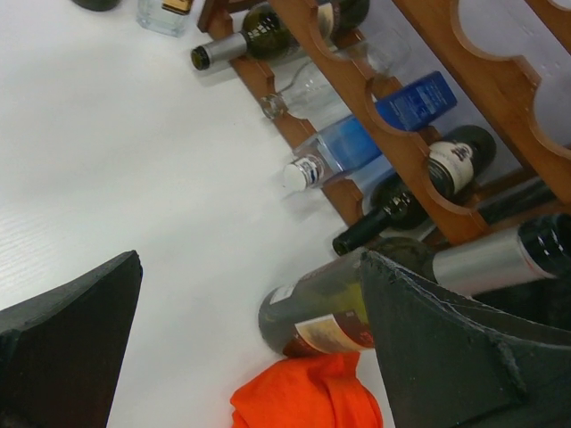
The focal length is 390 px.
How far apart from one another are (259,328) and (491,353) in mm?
350

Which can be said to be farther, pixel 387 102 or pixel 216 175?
pixel 387 102

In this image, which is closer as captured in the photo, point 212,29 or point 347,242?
point 347,242

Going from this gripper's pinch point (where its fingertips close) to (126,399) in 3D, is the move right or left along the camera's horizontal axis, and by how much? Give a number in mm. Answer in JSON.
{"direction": "left", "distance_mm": 126}

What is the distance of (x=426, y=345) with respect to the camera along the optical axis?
0.314 ft

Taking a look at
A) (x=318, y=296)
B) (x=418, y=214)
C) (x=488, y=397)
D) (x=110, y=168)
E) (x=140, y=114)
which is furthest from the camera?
(x=418, y=214)

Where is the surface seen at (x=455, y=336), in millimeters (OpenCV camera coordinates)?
(35, 26, 83)

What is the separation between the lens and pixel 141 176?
408 millimetres

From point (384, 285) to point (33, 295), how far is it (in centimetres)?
32.5

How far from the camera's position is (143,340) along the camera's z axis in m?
0.351

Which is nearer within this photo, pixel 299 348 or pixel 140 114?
pixel 299 348

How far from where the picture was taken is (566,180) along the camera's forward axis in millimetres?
311

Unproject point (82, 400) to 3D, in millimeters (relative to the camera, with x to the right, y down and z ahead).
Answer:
(-52, 48, 94)

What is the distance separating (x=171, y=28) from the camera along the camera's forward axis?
1.599 ft

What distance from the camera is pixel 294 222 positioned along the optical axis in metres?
0.477

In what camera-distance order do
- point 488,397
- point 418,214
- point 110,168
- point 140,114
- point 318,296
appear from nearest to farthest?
point 488,397, point 318,296, point 110,168, point 140,114, point 418,214

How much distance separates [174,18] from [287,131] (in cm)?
20.1

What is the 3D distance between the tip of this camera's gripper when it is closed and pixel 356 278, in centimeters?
13.8

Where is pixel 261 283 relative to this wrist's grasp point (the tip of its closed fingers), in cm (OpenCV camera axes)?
(-1.3, 5.9, 27.9)

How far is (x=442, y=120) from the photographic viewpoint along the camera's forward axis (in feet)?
1.950

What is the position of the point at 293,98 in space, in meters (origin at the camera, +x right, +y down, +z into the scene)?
(0.010, -0.148, 0.498)

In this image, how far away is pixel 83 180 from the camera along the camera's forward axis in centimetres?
37.9

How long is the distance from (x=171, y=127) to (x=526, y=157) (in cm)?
35.5

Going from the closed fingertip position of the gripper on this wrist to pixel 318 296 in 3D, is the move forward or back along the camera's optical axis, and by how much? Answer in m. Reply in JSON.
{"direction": "forward", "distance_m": 0.157}

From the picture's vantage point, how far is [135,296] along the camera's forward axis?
0.139 meters

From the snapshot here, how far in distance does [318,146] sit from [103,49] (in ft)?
0.933

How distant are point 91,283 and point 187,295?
29.4 centimetres
